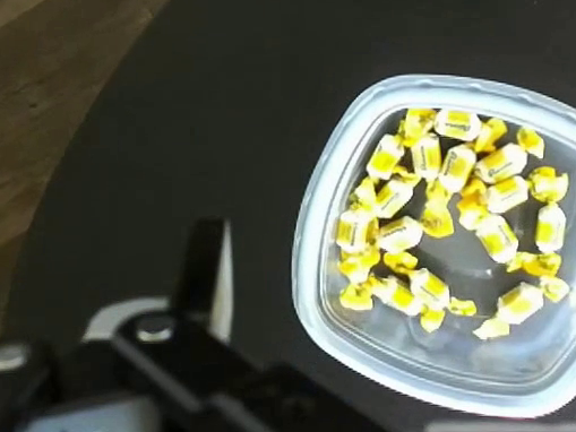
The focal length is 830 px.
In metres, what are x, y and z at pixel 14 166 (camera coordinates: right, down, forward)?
(-0.463, -0.084, 1.413)

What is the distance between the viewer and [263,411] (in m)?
0.092

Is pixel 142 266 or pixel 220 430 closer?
pixel 220 430

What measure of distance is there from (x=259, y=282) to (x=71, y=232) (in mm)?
125

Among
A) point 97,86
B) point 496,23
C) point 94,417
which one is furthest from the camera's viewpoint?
point 97,86

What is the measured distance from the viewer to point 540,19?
435mm

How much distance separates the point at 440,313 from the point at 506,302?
0.038 meters

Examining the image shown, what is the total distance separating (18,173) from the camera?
55.67 inches

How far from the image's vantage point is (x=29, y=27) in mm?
1324

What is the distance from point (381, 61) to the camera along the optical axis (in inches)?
18.06

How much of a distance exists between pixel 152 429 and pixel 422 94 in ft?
1.083

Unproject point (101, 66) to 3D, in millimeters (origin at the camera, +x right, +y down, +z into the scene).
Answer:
(-298, -240, 1321)

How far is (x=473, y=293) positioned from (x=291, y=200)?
0.390 ft

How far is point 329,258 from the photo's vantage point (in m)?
0.466

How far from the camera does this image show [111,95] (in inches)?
19.72

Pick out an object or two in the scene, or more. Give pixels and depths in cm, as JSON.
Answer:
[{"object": "bowl", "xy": [314, 234], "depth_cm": 43.8}, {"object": "table", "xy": [163, 138], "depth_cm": 50.0}]

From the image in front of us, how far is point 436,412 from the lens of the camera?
1.682 feet

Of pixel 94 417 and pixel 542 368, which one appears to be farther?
pixel 542 368
